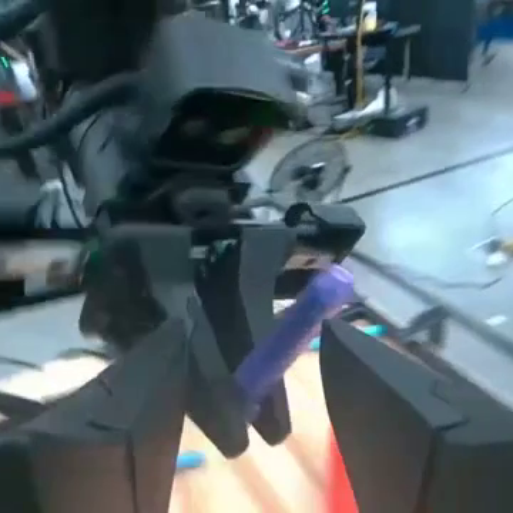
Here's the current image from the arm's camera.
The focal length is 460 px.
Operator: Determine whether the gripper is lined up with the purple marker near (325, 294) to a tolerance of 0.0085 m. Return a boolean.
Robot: false
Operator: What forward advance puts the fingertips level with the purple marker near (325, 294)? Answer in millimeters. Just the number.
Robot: 21
